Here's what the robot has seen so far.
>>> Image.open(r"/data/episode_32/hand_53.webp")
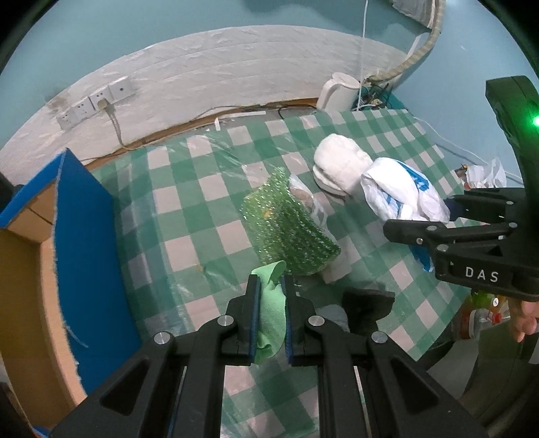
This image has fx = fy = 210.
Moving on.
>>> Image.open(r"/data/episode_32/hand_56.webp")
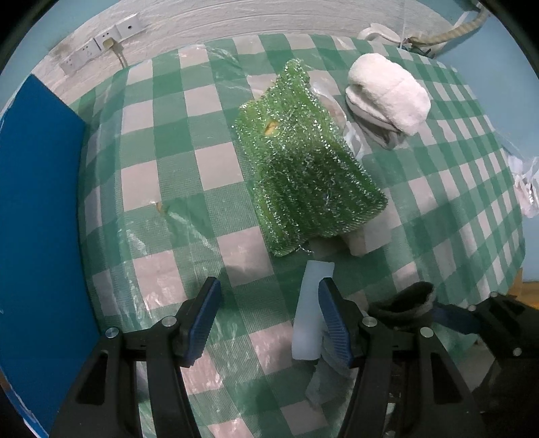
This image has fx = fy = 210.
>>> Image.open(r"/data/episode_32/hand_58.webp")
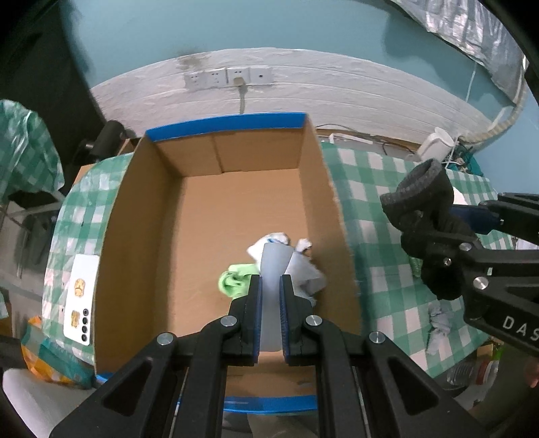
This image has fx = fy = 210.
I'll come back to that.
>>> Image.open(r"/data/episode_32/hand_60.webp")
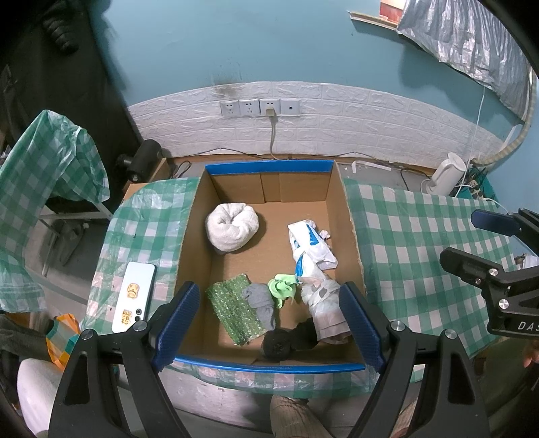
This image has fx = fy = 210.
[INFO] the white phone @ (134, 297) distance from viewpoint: 32 cm
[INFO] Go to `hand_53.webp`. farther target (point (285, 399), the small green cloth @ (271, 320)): point (285, 399)
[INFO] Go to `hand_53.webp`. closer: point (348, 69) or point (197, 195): point (197, 195)
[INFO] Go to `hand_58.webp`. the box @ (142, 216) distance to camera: 23 cm
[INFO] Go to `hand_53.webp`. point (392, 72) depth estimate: 66 cm
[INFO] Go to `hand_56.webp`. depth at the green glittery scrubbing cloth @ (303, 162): 11 cm
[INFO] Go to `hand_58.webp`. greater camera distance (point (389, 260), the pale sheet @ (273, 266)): point (389, 260)
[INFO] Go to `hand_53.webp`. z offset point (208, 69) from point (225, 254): 33 cm
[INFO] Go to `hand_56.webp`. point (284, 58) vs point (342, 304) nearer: point (342, 304)
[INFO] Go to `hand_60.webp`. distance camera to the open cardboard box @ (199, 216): 31 cm
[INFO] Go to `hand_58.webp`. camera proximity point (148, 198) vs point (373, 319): point (373, 319)
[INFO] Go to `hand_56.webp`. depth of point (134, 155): 13 cm
